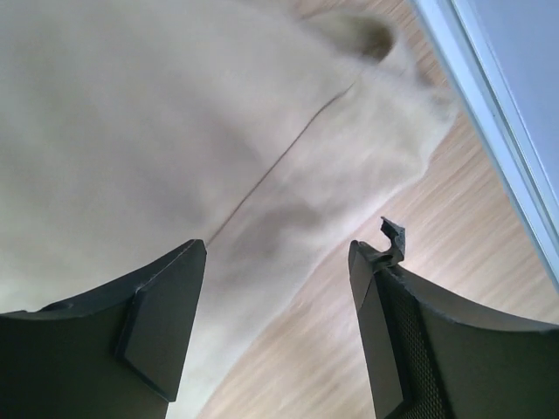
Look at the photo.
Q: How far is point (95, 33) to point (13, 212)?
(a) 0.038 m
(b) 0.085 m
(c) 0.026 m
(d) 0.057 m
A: b
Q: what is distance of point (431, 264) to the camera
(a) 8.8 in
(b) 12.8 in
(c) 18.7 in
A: a
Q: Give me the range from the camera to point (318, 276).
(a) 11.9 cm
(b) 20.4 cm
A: b
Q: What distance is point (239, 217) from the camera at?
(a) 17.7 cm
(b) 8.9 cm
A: a
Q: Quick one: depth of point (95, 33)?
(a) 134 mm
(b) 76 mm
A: a
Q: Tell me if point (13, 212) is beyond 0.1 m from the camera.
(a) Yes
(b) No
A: a
